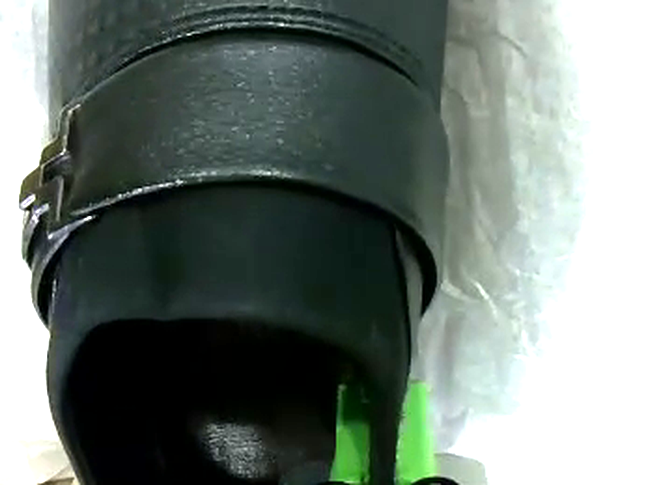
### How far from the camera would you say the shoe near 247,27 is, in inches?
3.7 inches.

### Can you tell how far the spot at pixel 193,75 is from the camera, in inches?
3.7 inches.

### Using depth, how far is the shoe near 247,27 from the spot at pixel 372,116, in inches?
0.9 inches.

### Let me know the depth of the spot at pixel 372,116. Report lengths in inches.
3.9 inches.

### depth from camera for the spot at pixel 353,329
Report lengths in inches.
3.7 inches.

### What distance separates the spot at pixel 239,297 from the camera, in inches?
3.4 inches.

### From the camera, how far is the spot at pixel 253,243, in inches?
3.5 inches.

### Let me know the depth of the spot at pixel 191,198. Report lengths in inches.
3.5 inches.

